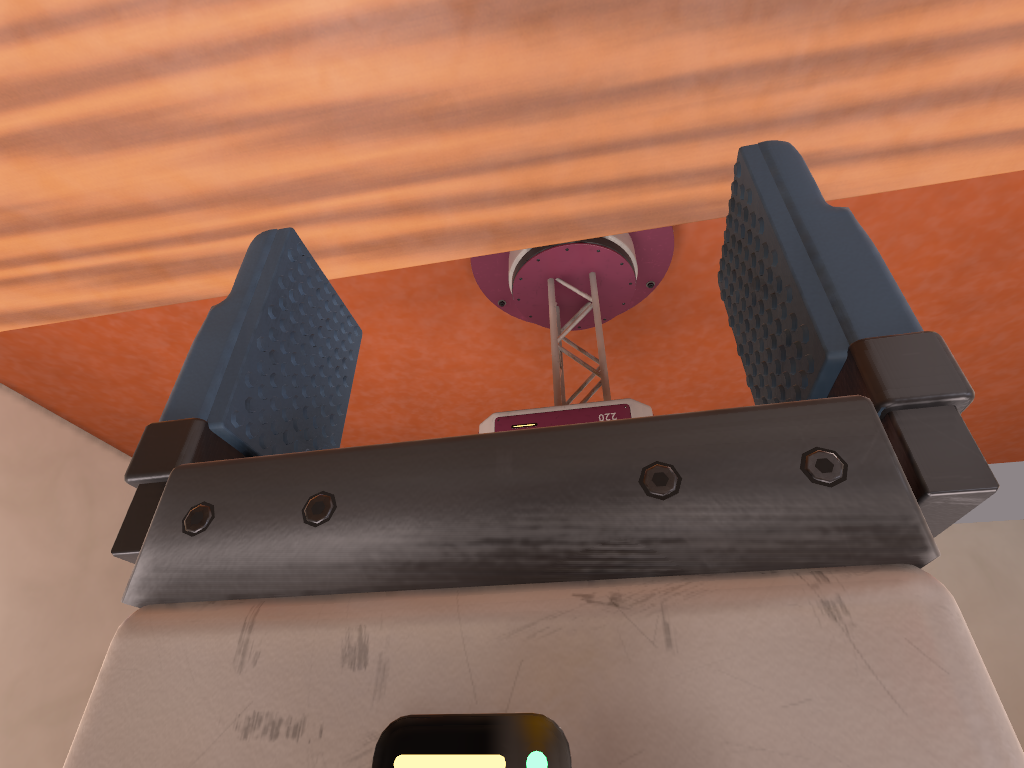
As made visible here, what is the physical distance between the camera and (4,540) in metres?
2.01

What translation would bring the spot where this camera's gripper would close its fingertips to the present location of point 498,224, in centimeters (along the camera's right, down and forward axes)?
(-1.2, -9.7, 30.1)

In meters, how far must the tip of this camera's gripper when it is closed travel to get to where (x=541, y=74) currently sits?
0.26

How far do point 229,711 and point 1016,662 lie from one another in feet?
14.05

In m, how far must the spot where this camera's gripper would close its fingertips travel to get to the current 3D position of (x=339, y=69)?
0.28

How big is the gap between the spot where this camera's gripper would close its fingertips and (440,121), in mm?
276

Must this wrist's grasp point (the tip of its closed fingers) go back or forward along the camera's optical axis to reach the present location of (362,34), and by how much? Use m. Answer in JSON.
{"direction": "forward", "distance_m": 0.186}

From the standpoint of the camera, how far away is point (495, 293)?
159.6 centimetres

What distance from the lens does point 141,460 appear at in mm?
87

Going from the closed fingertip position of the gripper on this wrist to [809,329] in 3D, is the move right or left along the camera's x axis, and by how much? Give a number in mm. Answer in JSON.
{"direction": "right", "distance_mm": 43}

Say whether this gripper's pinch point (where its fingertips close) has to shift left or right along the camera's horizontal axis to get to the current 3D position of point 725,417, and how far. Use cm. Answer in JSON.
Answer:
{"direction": "right", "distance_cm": 2.5}

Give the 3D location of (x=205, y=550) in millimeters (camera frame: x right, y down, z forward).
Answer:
(-40, 22, 70)

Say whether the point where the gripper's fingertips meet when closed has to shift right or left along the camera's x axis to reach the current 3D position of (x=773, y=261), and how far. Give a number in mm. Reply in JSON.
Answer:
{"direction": "right", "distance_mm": 43}

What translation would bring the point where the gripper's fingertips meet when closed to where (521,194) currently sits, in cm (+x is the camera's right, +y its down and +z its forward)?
(0.6, -11.3, 27.7)

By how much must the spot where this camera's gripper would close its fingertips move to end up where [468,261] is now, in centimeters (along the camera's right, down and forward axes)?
(-12.7, -32.4, 142.4)

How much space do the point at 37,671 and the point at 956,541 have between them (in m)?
4.75

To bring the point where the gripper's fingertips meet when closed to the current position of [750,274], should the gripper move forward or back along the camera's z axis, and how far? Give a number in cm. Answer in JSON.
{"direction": "back", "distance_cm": 2.2}

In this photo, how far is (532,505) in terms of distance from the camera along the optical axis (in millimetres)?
64

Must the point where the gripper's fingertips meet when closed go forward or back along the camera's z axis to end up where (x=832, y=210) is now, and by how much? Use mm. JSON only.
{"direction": "back", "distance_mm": 38}

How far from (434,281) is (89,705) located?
160.6cm
